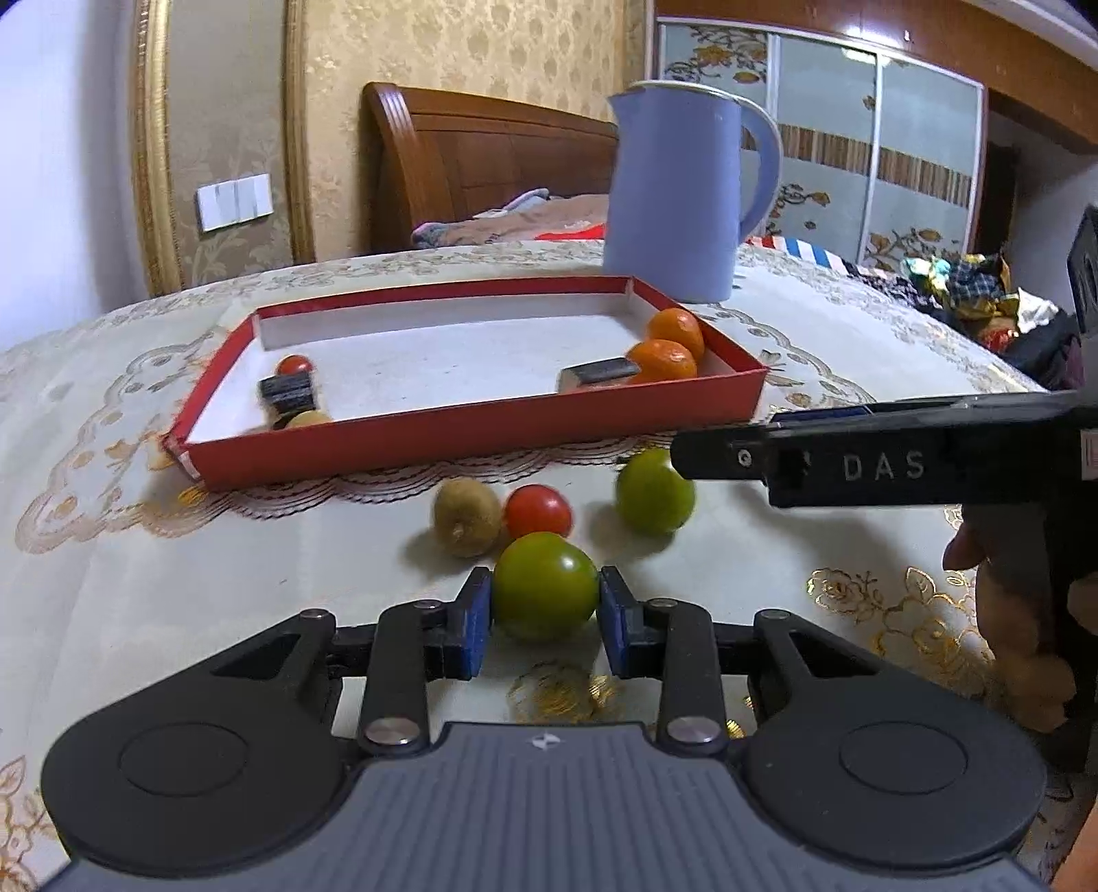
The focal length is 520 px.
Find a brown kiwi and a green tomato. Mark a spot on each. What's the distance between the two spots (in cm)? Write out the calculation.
Brown kiwi: at (466, 515), depth ~ 18.5 cm
Green tomato: at (543, 580), depth ~ 13.7 cm
Difference across the image ~ 3.0 cm
Depth difference = 18.5 - 13.7 = 4.8 cm
Total distance = sqrt(difference across the image**2 + depth difference**2) = sqrt(3.0**2 + 4.8**2) = 5.7 cm
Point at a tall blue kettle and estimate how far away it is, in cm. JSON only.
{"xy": [676, 224], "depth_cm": 46.1}
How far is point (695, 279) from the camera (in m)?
0.487
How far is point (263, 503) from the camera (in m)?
0.212
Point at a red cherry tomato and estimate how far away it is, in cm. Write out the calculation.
Pixel: (535, 509)
Opposite edges: (504, 512), (570, 509)
Size in the image = sqrt((570 - 504)**2 + (512 - 509)**2) = 66 px
Real size ~ 2.5 cm
Depth = focal length * real size / size in the image = 520 * 2.5 / 66 = 19.7 cm
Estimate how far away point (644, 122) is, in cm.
42.2
